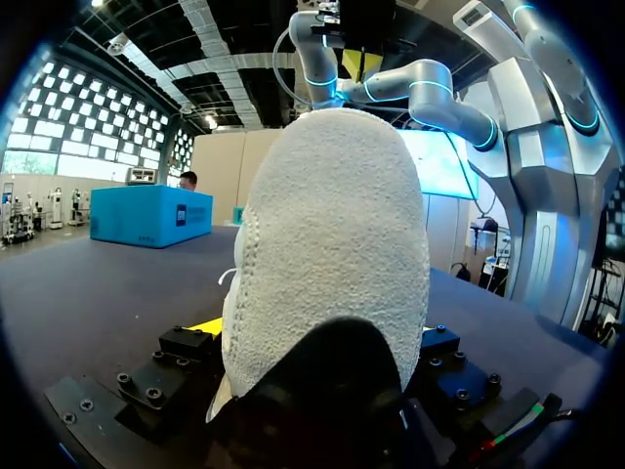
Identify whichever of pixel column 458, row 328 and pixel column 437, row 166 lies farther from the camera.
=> Pixel column 437, row 166.
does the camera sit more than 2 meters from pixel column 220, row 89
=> Yep.
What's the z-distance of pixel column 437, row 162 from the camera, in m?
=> Approx. 1.60 meters.
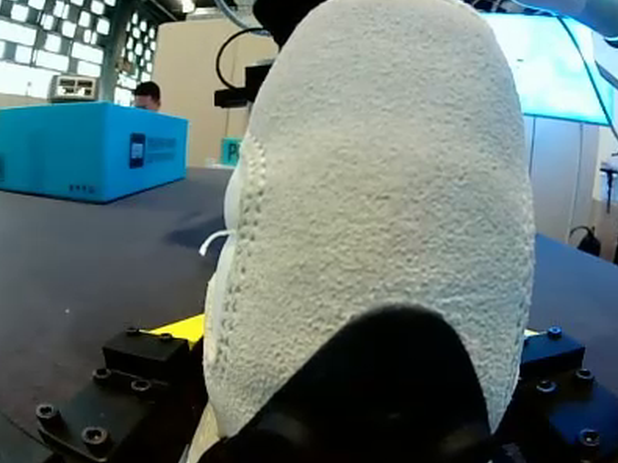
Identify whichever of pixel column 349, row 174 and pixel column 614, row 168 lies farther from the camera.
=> Pixel column 614, row 168.
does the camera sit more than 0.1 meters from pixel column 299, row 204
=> Nope.
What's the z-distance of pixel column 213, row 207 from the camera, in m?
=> Approx. 0.47 meters.
